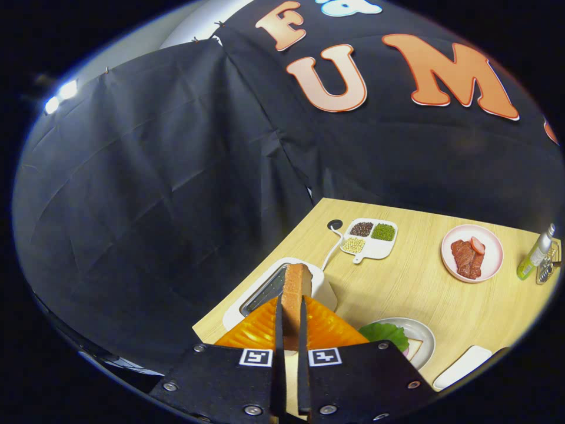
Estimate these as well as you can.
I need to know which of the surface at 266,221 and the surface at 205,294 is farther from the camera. surface at 266,221
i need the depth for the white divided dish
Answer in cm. 50.2
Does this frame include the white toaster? yep
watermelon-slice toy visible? nope
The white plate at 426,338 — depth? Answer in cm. 21.4
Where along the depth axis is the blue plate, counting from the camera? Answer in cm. not found
